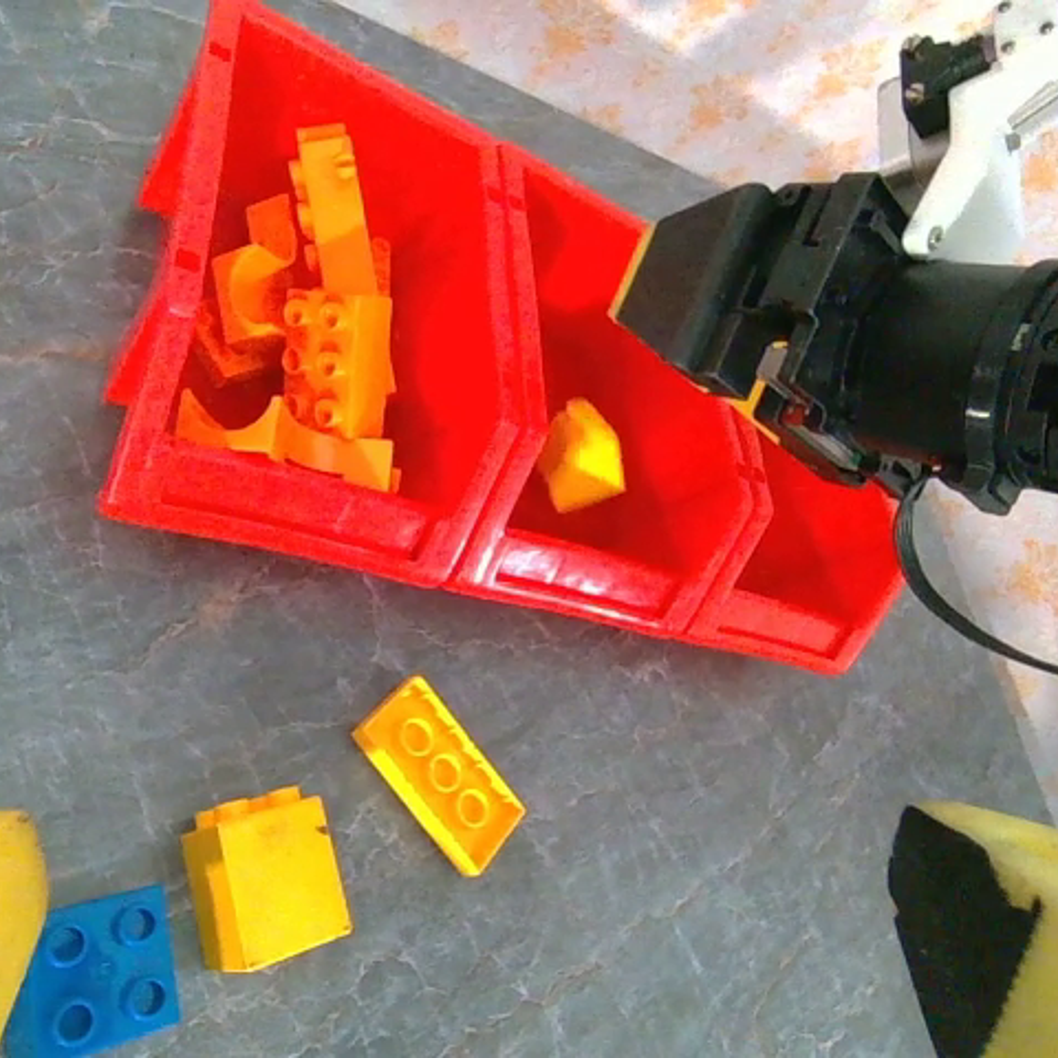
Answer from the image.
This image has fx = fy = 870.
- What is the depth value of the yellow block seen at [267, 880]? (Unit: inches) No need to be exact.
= 9
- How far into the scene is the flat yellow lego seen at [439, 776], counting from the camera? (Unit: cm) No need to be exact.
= 30
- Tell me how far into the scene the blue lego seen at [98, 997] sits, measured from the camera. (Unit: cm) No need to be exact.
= 19
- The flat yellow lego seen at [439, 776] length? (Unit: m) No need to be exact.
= 0.06
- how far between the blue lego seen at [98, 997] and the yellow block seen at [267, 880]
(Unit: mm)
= 51
